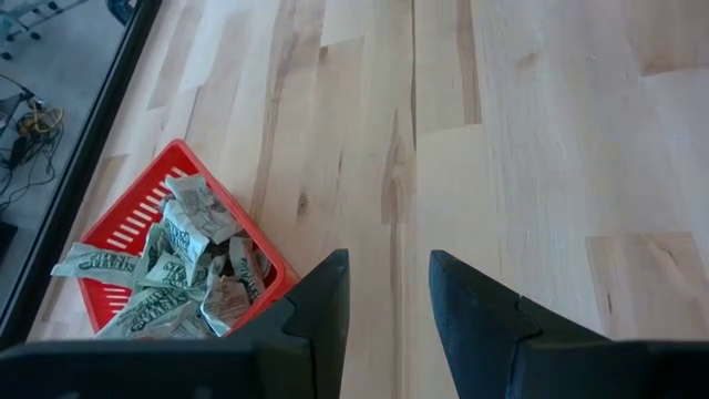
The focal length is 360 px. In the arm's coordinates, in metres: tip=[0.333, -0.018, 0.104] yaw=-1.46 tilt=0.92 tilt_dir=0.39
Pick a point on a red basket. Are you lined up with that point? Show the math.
Red basket: at (119, 232)
Where the gripper would land if lowered vertically: (442, 326)
Offset right in the image ≈ -0.219 m
Offset up in the image ≈ 0.074 m
Image right, in the arm's axes = (cos(yaw), sin(yaw)) = (cos(-1.46), sin(-1.46)) = (0.111, -0.994)
Image up, in the arm's axes = (-sin(yaw), cos(yaw)) = (0.994, 0.111)
Move = offset right × image right + offset up × image up = -0.219 × (0.111, -0.994) + 0.074 × (0.994, 0.111) = (0.049, 0.226) m
New position = tip + move = (0.333, -0.018) + (0.049, 0.226) = (0.382, 0.208) m
Distance to move = √(0.049² + 0.226²) = 0.231 m
Lined up (within 0.02 m)? 0.231 ≥ 0.02, so no
